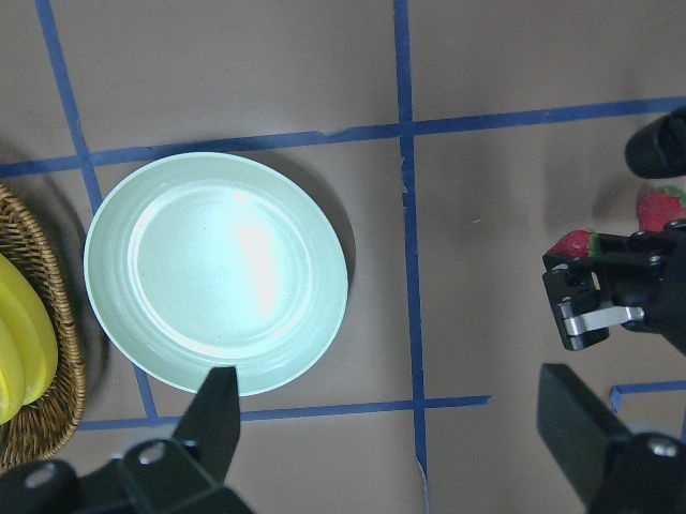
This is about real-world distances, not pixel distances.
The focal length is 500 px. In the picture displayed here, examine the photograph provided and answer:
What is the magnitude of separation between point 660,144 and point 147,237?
33.6 cm

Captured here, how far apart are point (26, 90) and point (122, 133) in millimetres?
71

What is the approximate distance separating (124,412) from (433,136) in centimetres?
35.6

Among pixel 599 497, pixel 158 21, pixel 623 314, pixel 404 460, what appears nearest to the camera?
pixel 599 497

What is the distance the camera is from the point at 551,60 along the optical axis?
0.342 m

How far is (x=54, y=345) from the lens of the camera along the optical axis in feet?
1.281

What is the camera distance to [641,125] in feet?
1.164

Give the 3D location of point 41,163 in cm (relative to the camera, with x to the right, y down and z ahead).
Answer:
(-23.0, -6.9, 37.0)

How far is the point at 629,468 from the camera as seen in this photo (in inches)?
3.66

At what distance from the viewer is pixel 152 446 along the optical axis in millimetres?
101

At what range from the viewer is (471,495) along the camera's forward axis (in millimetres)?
474

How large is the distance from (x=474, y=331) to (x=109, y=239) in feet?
0.964

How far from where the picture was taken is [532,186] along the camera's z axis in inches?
14.62

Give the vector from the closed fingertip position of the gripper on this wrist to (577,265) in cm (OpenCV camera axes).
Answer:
(12.2, -3.3, 13.8)

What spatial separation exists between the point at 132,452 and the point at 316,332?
29.9 centimetres

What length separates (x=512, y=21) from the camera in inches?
13.15

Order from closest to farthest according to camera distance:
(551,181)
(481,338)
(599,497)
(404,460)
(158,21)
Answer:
(599,497) → (158,21) → (551,181) → (481,338) → (404,460)

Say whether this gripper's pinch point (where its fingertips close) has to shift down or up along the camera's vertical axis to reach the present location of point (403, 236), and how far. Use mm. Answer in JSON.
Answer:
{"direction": "up", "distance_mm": 54}

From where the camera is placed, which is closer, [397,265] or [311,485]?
[397,265]

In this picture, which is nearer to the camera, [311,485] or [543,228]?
[543,228]

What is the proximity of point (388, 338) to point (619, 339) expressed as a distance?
0.191 m

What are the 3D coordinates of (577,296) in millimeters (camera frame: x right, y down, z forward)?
(123, 22, 272)

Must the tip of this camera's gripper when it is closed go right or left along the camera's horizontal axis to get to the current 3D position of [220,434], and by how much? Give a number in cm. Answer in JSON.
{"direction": "left", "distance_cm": 4.4}

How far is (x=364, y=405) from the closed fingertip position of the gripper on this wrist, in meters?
0.296

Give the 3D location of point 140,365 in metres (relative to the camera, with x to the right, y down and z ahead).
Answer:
(-0.166, 0.087, 0.395)

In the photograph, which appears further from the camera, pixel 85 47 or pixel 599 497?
pixel 85 47

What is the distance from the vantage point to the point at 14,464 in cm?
42.3
